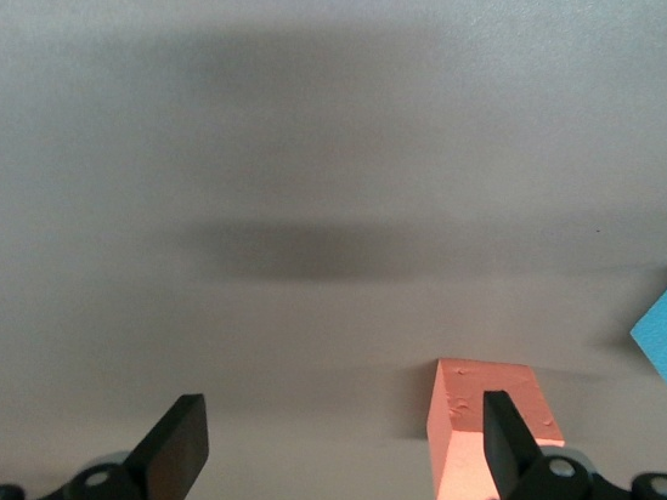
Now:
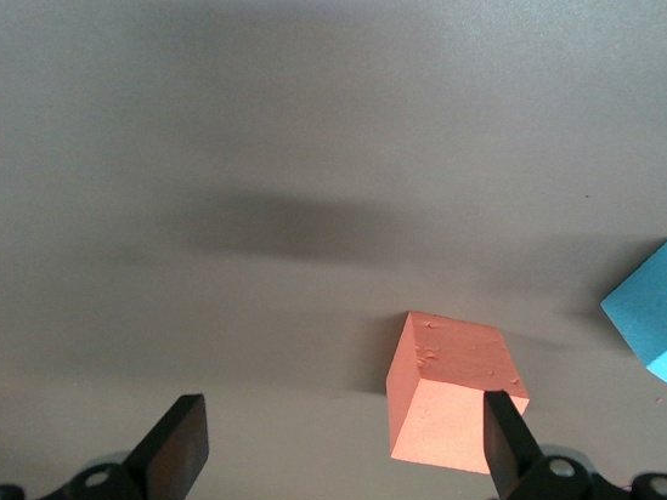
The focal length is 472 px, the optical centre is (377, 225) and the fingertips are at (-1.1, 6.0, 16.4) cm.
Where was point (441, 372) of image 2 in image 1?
[473, 421]
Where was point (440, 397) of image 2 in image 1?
[475, 446]
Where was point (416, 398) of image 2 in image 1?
[451, 449]
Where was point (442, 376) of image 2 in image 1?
[474, 426]
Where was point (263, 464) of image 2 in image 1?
out of view
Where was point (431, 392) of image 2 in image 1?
[466, 442]
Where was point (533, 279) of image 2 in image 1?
[558, 315]
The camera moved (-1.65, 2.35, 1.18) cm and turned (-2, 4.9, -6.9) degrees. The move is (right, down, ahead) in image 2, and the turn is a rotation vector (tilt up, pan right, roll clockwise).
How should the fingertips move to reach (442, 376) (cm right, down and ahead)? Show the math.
Match in image 1: (474, 426)
Lens distortion: small
Without the rotation = (474, 426) rotated by (2, -4.9, 6.9) degrees = (408, 412)
Parallax in y = 412 − 376 = 36 px
Pixels from centre = 412 − 225 = 187 px
Depth = (focal length × move down − pixels from centre × move ahead) / parallax = (472 × 2.35 − 187 × 1.18) / 36 = (1109.2 − 220.66) / 36 = 888.54 / 36 = 24.7 cm
Right of the camera = (x − centre x) × depth / focal length = (442 − 377) × 24.7 / 472 = 3.4 cm
Down from the camera = (y − centre y) × depth / focal length = (376 − 225) × 24.7 / 472 = 7.9 cm
Offset = (right, down, depth) − fingertips = (3.4, 7.9, 24.7) − (-1.1, 6.0, 16.4) = (4.5, 1.9, 8.3) cm
Between the fingers? no
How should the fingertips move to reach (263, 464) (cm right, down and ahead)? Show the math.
Match in image 1: out of view, so can't triangulate
Depth by eye ≈ 35.1 cm
Right of the camera ≈ -8.6 cm
Down from the camera ≈ 18.0 cm
Offset = (right, down, depth) − fingertips = (-8.6, 18.0, 35.1) − (-1.1, 6.0, 16.4) = (-7.5, 12.0, 18.7) cm
Between the fingers? no
